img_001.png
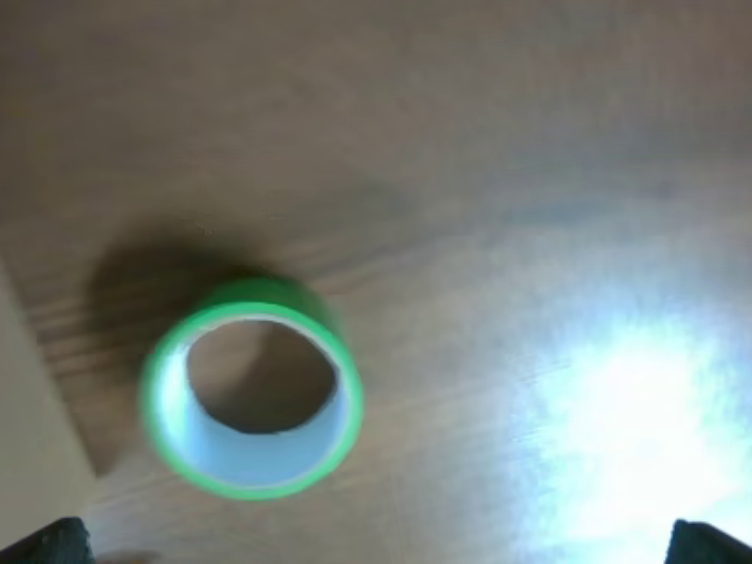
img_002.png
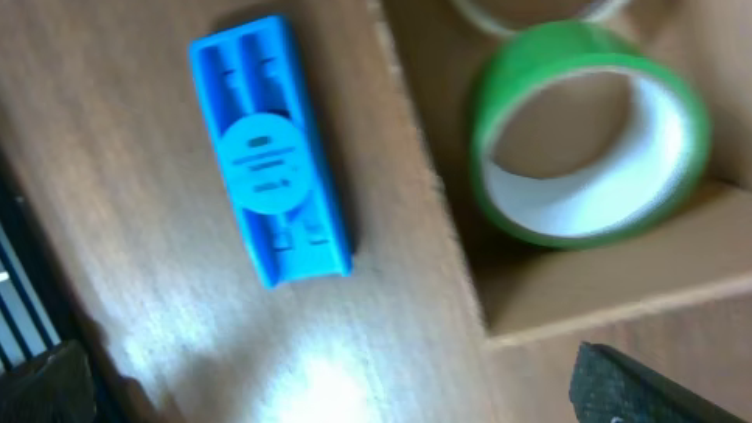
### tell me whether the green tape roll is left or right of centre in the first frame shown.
Left.

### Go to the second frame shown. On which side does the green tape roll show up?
Right.

